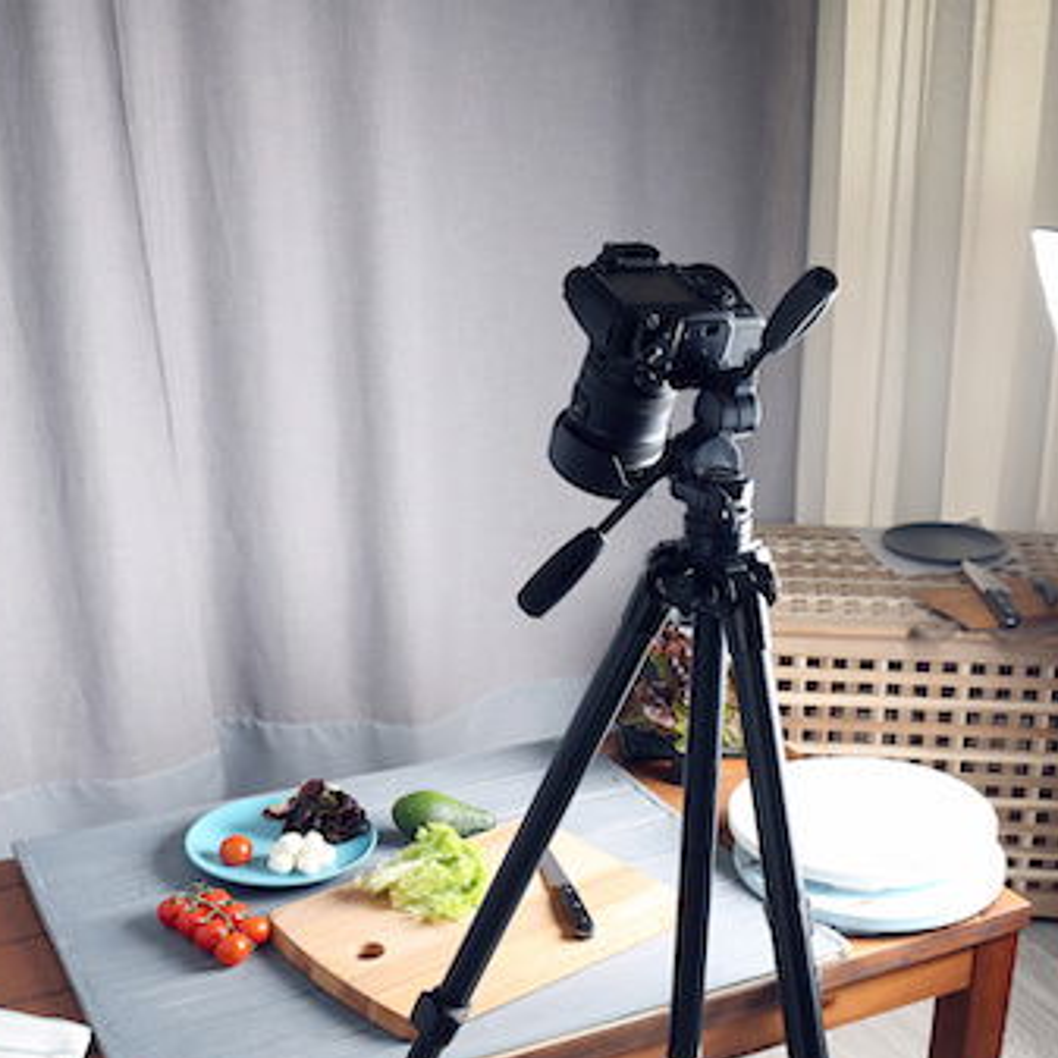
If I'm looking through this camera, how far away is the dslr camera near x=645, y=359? About 1.50 m
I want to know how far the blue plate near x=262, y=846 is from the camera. About 2.10 m
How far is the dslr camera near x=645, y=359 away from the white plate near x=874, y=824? About 0.68 m
